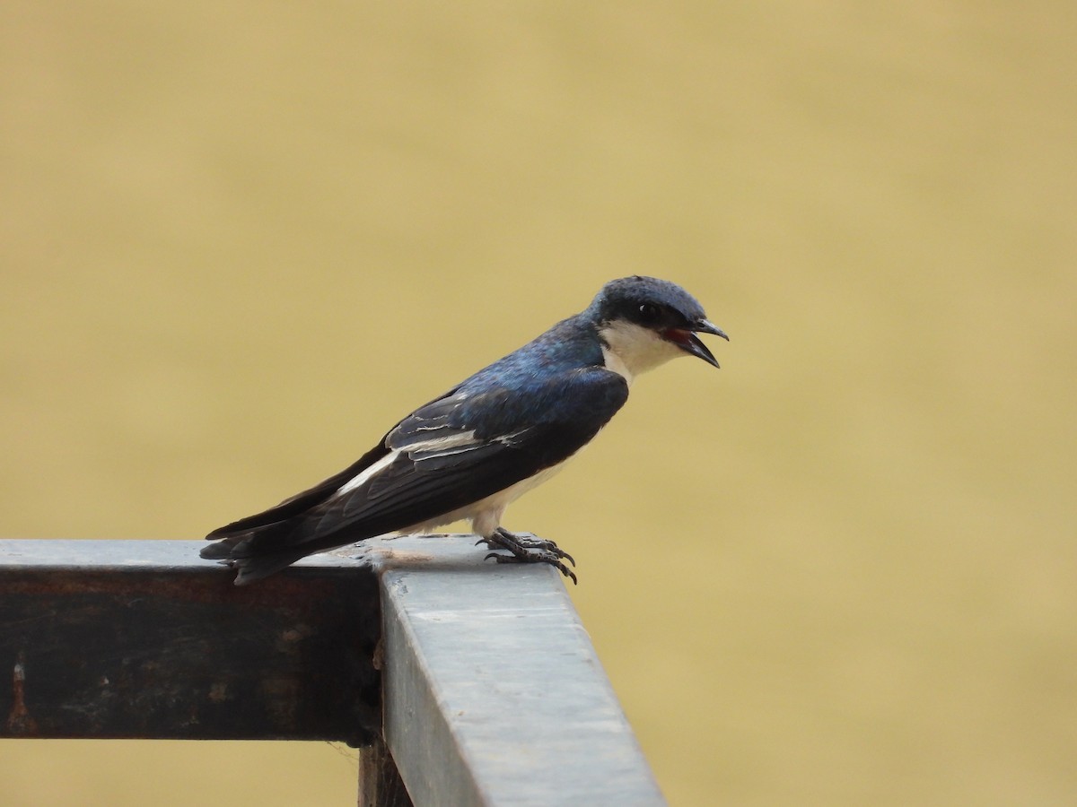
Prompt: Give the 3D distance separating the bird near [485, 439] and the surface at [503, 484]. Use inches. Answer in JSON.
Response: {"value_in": 0.4}

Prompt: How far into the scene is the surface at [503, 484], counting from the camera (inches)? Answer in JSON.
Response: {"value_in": 23.1}

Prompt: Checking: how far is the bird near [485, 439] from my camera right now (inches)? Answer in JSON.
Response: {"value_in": 23.3}

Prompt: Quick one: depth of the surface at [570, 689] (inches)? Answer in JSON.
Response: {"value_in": 17.4}

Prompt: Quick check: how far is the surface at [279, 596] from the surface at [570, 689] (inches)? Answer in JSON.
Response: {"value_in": 3.5}

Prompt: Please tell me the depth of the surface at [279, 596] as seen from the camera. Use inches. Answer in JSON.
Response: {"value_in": 20.0}

